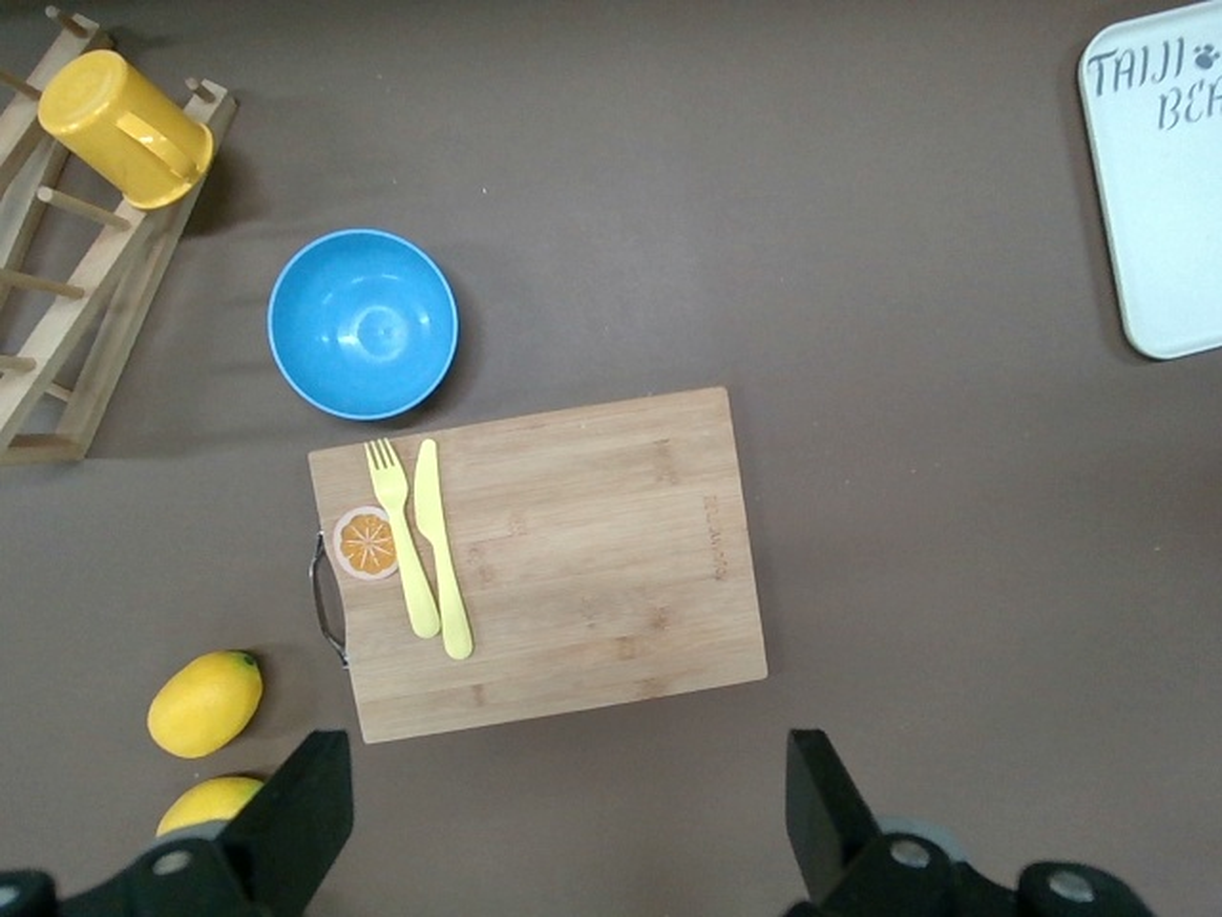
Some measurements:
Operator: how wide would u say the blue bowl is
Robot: 14 cm
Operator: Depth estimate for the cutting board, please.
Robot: 58 cm
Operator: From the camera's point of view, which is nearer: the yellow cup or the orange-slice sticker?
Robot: the yellow cup
